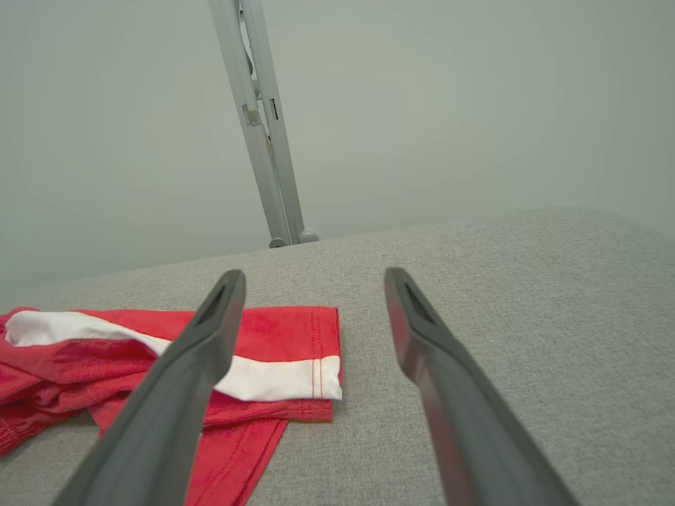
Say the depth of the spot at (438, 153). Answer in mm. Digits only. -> 658
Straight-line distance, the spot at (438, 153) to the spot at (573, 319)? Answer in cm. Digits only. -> 46.0
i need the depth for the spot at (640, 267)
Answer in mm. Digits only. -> 310
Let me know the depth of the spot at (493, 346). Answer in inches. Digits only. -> 9.6
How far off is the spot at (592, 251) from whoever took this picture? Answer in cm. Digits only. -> 33.5
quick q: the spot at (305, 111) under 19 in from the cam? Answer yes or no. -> no
